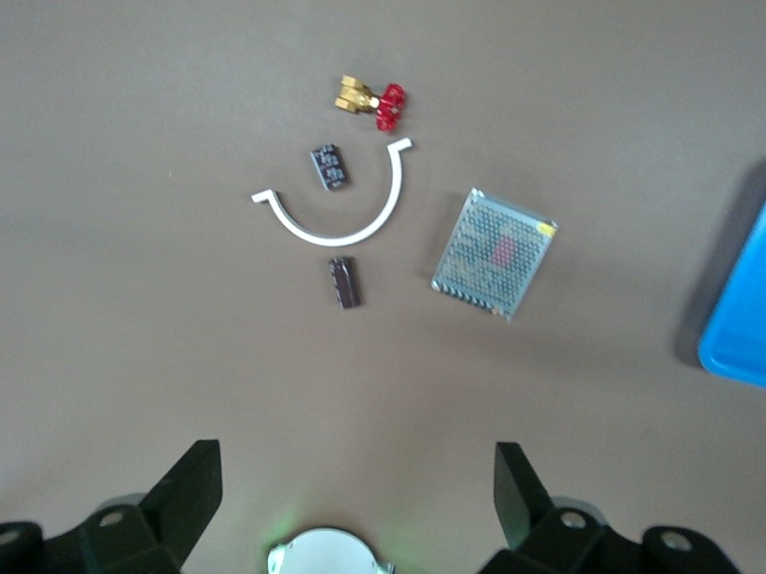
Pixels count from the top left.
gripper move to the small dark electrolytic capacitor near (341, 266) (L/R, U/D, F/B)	2 inches left, 2 inches up and 16 inches forward
